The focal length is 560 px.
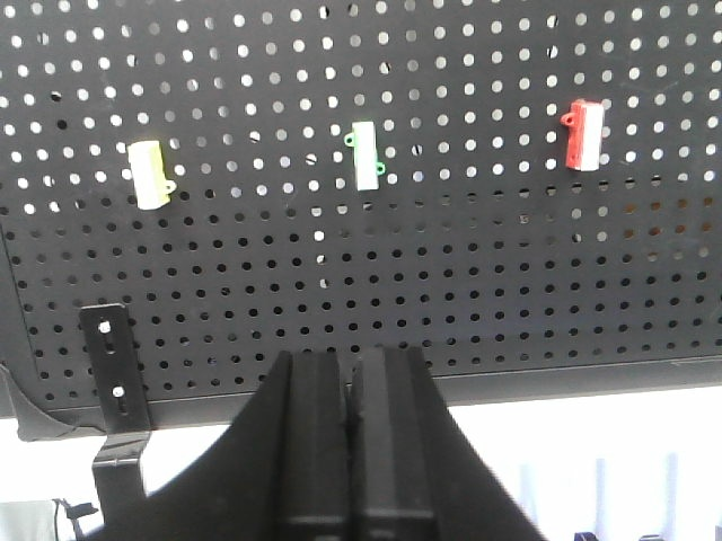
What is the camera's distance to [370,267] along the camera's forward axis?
351 mm

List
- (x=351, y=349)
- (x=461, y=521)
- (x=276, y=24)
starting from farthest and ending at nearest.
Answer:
(x=351, y=349)
(x=276, y=24)
(x=461, y=521)

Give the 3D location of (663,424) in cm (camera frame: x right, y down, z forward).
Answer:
(20.3, 11.4, 36.0)

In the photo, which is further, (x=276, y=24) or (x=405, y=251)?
(x=405, y=251)

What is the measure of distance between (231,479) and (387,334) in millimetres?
297

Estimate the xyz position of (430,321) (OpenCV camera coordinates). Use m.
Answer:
(0.053, 0.049, 0.361)

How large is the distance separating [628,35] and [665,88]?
0.04 metres

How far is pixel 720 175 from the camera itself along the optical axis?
338 mm

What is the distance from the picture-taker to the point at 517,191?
13.33 inches

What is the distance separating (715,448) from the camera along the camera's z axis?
0.34 meters

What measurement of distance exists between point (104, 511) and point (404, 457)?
355 millimetres

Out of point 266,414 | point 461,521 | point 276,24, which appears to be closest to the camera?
point 461,521

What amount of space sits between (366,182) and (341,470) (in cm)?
25.1

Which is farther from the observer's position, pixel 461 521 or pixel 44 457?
pixel 44 457

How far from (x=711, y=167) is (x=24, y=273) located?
1.405 feet

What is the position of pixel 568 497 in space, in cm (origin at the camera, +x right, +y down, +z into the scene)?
(48.7, 55.7, 124.1)

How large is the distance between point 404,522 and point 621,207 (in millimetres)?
322

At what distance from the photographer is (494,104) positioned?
32.5 cm

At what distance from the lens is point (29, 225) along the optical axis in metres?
0.35

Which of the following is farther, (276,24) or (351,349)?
(351,349)

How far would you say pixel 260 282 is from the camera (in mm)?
355

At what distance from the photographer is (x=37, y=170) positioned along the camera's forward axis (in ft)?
1.10

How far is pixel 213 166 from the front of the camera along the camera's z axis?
334mm
